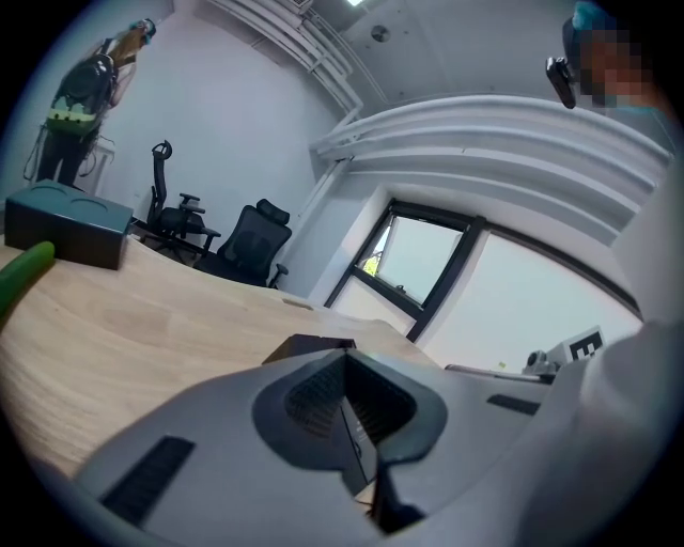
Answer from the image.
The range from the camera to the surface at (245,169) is 150 cm.
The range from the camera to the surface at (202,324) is 20 cm.
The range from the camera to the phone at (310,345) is 18 cm.
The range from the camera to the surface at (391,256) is 165 cm.
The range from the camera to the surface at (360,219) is 147 cm.
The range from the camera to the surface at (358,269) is 159 cm.
